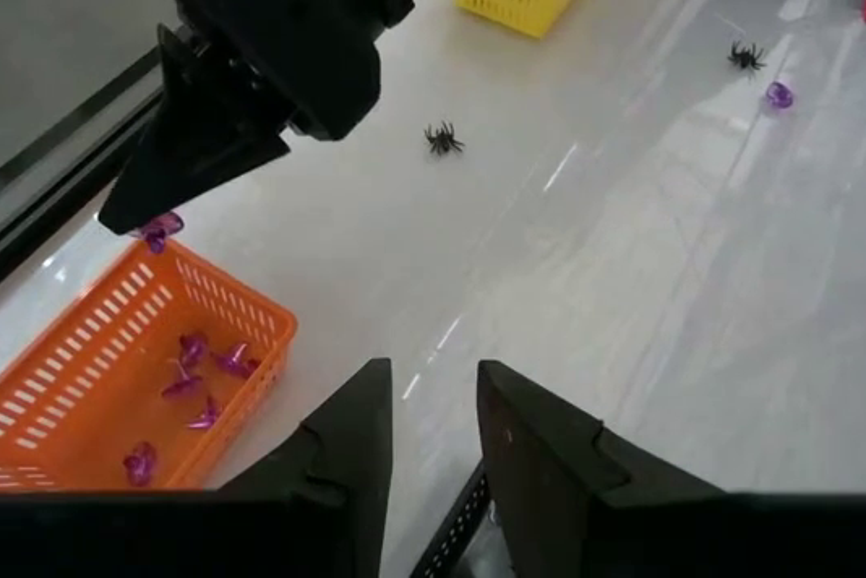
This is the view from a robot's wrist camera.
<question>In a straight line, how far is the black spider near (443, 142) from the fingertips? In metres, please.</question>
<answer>0.328 meters</answer>
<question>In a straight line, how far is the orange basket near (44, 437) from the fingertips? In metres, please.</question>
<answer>0.286 meters</answer>
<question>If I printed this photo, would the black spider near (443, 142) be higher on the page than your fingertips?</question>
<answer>yes</answer>
